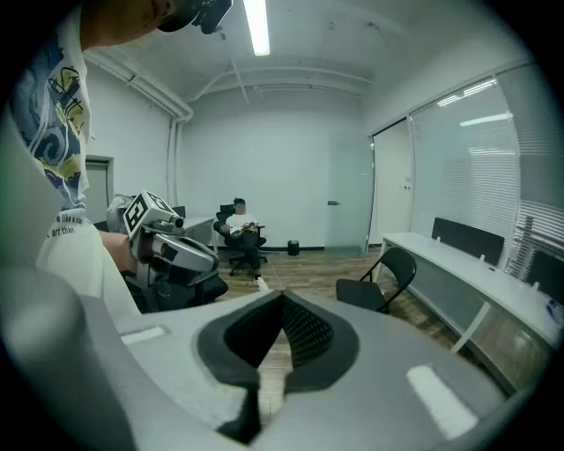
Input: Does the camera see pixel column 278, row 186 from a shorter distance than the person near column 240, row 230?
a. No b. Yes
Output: a.
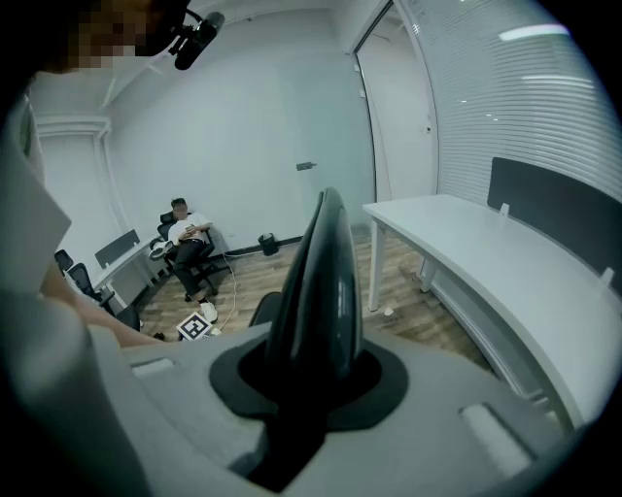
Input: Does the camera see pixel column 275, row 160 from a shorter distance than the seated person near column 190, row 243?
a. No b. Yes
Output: a.
